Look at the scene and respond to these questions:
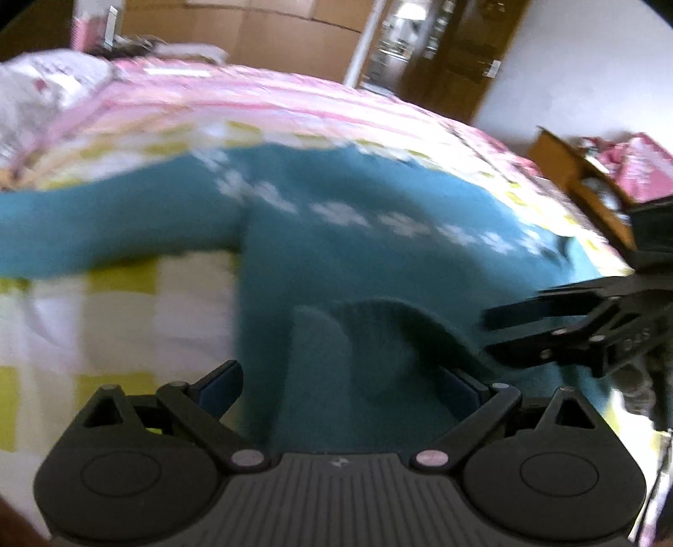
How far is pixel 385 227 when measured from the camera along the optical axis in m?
0.294

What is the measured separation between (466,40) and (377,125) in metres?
2.581

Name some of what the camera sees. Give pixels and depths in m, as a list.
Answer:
- pink-and-yellow checked bedspread (105, 302): 0.158 m

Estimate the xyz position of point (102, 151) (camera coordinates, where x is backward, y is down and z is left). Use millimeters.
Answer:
(-279, -176, 295)

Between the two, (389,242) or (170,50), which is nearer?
(389,242)

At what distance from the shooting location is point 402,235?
293mm

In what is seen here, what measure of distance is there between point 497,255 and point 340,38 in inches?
84.35

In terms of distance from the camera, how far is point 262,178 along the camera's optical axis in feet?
0.905

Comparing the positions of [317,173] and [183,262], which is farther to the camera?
[317,173]

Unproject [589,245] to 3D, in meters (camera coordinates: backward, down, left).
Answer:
(-0.631, -0.125, -0.666)

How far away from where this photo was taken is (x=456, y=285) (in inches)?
10.50

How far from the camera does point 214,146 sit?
33.9cm

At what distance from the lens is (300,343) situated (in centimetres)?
13.5

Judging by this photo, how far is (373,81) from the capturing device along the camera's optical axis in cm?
437.1

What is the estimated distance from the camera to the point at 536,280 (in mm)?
329

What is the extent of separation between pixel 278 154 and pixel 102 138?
0.920 ft

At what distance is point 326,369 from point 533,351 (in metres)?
0.109

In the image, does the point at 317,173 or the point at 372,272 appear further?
the point at 317,173
